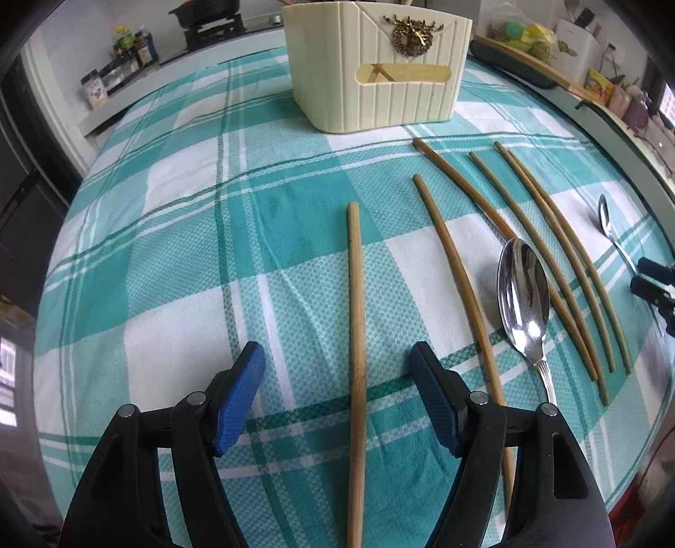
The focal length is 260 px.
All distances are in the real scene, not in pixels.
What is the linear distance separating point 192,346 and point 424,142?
0.234 metres

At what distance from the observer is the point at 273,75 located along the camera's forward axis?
31.1cm

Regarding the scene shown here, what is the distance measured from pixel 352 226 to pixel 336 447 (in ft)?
0.389

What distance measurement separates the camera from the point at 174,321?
5.08 inches

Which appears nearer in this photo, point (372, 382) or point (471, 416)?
point (471, 416)

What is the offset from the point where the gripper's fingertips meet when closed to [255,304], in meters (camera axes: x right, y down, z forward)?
(-0.042, -0.022, 0.002)

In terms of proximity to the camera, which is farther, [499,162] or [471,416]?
[499,162]

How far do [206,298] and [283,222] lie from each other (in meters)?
0.066

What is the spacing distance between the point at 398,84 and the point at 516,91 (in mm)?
383

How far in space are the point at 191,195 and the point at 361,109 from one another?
6.22 inches

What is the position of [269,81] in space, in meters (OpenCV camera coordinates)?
(-0.099, -0.295, 0.297)

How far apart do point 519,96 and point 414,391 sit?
1.723 ft

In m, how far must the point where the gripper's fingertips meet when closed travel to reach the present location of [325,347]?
0.011

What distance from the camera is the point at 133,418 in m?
0.057

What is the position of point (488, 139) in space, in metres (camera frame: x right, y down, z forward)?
(0.158, -0.145, 0.208)

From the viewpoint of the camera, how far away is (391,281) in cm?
13.7

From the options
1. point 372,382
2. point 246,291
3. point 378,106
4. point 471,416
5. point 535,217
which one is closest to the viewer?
point 471,416

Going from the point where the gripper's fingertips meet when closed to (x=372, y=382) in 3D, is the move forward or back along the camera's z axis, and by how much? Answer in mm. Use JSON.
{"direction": "back", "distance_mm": 18}

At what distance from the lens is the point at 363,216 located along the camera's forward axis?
0.521 feet

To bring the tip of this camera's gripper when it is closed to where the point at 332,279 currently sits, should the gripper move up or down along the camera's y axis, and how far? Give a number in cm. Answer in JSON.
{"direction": "up", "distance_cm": 3.4}

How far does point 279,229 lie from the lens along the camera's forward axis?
0.157 m

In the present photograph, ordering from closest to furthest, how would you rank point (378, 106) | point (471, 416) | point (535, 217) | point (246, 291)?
point (471, 416)
point (246, 291)
point (535, 217)
point (378, 106)

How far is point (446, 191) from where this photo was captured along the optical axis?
168 mm

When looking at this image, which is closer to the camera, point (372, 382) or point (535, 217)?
point (372, 382)

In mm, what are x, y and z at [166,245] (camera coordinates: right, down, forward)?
(-120, -23, 155)

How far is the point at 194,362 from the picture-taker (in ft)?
0.387

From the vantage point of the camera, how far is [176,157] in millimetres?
210
